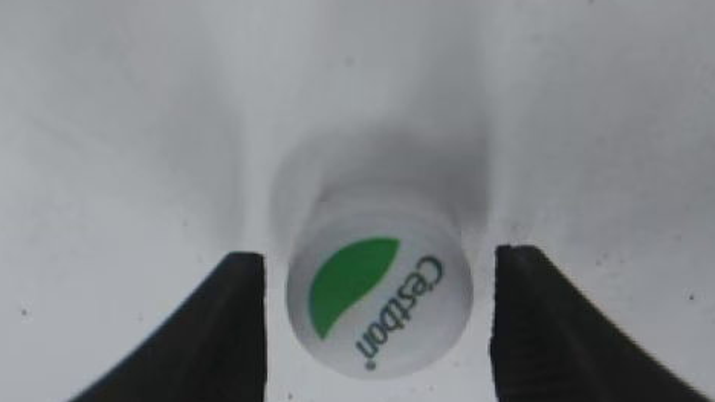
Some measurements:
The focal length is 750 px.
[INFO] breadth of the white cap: 2.9 cm.
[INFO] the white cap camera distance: 11.5 cm.
